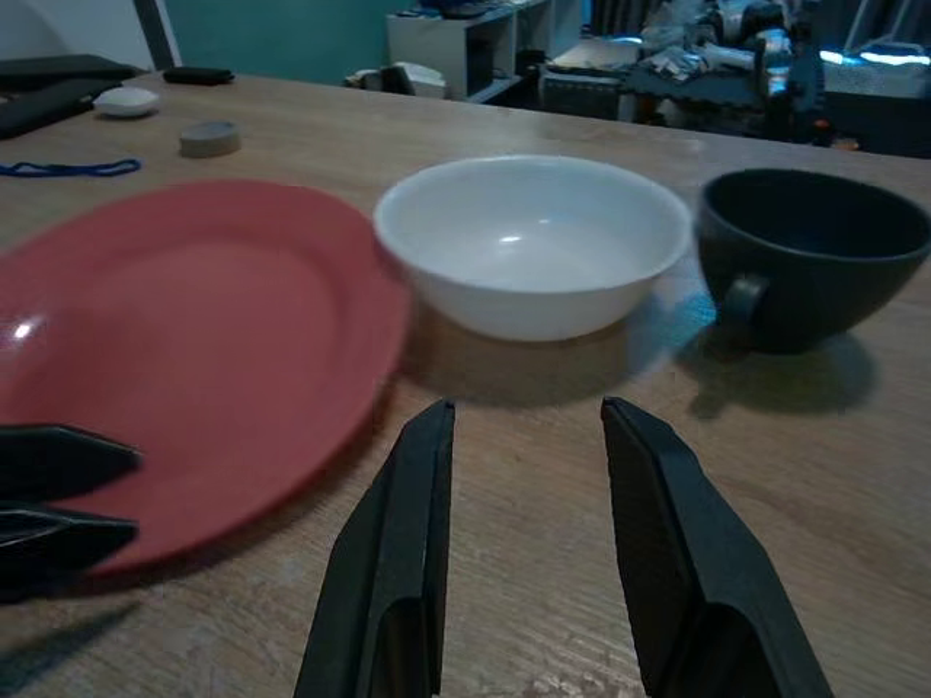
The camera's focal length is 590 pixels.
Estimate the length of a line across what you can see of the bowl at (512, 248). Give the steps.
True size ≈ 13.8 cm
Opposite edges: (386, 248), (687, 248)
Size in the image = 687 - 386 = 301 px
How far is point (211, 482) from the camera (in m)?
0.20
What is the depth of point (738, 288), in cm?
23.3
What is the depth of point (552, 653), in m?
0.16
